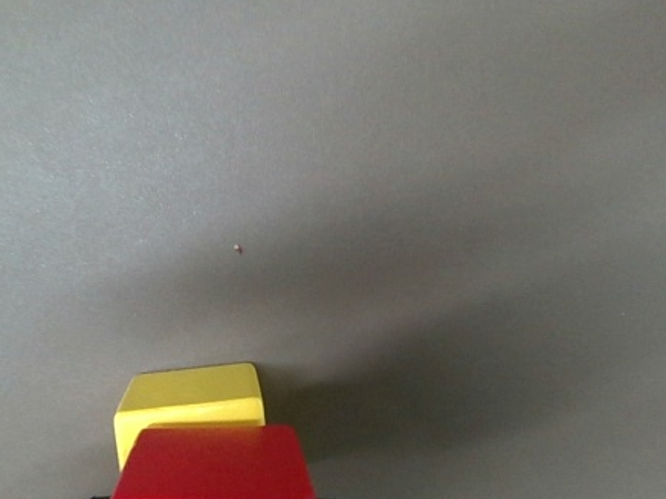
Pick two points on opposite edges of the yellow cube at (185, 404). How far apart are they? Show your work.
Actual size ~ 5.3 cm
Endpoints: (113, 428), (259, 381)
Size in pixels = sqrt((259 - 113)**2 + (428 - 381)**2) = 153 px
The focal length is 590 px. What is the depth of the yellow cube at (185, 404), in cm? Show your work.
Distance = focal length * actual size / size in pixels = 590 * 5.3 / 153 = 20.4 cm
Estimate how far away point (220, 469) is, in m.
0.158
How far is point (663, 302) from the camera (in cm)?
25.1
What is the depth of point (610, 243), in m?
0.245
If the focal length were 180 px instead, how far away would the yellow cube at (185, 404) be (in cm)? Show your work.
Distance = focal length * actual size / size in pixels = 180 * 5.3 / 153 = 6.2 cm
